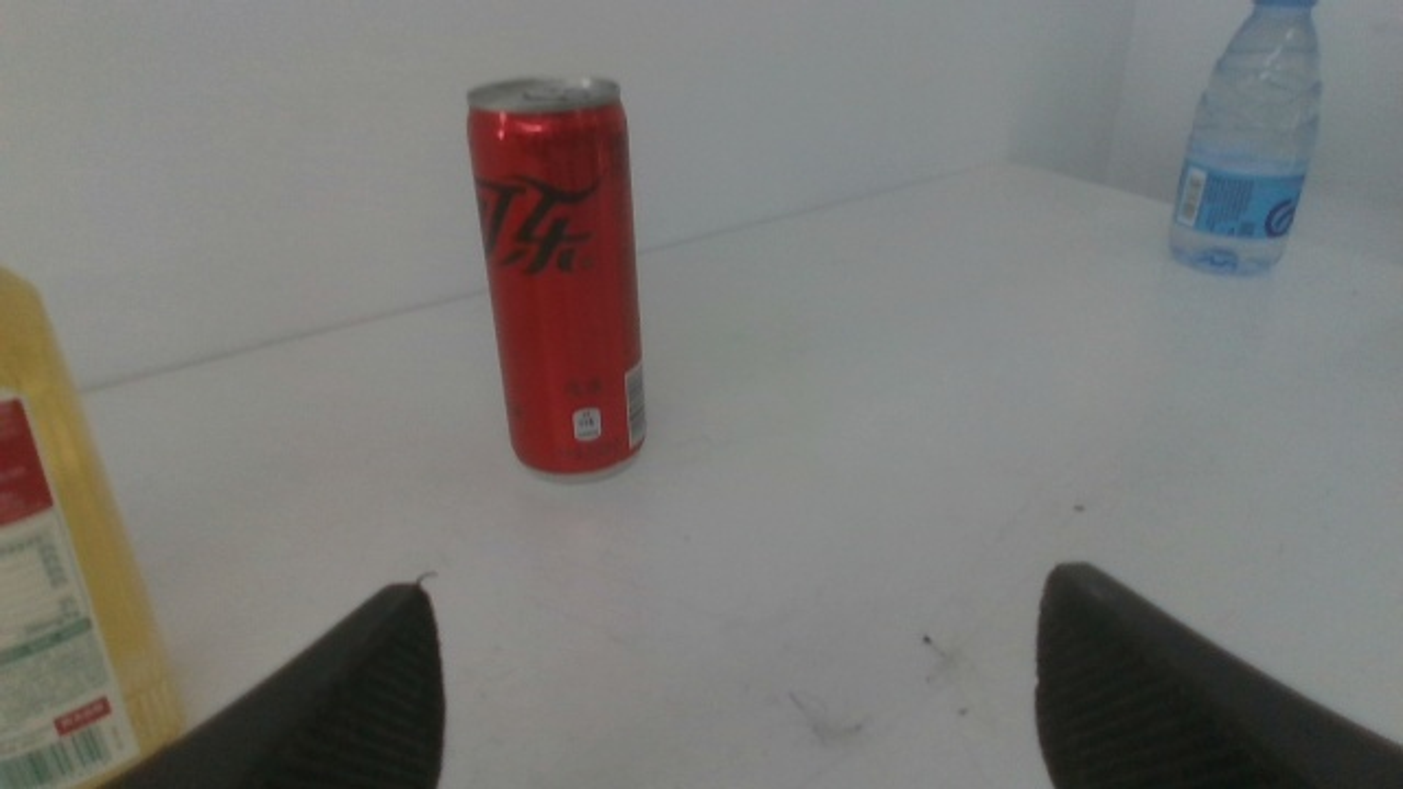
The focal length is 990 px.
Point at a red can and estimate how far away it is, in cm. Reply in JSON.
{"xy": [549, 130], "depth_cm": 32.9}
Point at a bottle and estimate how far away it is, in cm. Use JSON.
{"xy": [1259, 106], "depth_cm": 53.8}
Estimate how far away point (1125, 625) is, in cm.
9.8
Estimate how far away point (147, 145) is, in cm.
45.4
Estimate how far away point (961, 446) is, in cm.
42.6
